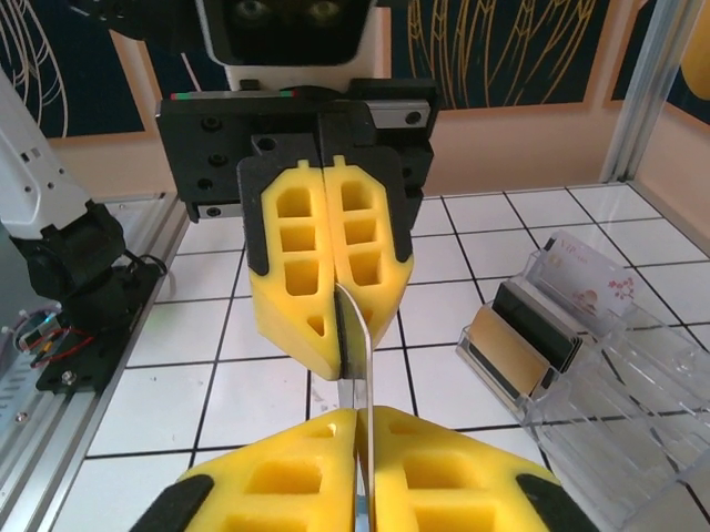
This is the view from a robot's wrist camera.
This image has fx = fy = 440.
- What is the projected distance from the fingertips to the tan card at column 504, row 358 along the approach direction?
- approx. 254mm
- Do you need to move left to be aligned with the tan card at column 504, row 358? Yes or no?
- no
